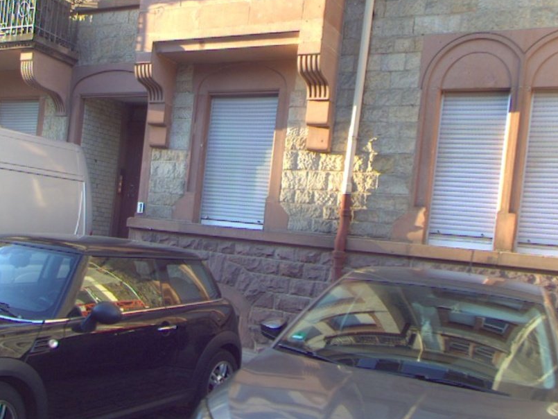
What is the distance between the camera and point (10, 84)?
11835 mm

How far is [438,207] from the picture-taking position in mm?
8678

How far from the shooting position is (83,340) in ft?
14.1

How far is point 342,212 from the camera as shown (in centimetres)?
877

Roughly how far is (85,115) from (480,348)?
8502mm

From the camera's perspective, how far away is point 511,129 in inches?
325

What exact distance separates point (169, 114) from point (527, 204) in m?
5.02

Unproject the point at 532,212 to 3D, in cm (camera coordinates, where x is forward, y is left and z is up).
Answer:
(823, -287, -5)

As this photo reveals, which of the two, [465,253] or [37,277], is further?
[465,253]

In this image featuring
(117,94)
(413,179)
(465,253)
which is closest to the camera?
(465,253)

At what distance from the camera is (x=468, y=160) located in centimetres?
857

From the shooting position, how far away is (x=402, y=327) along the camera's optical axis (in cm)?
483

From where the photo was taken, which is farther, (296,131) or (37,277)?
(296,131)

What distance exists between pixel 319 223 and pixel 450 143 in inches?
73.2

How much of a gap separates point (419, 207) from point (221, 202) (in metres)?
2.88

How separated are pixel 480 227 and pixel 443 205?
0.49 m

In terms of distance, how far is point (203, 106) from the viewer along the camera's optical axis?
10069 mm

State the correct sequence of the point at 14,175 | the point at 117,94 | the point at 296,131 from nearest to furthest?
the point at 14,175 → the point at 296,131 → the point at 117,94

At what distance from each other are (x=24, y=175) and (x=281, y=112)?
3.70 metres

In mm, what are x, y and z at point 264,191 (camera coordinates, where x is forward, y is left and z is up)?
(9673, 222, 232)

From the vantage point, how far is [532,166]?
27.2 feet

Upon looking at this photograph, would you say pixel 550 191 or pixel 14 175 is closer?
pixel 14 175

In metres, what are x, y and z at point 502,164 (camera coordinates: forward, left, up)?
(8.41, -2.58, 0.49)
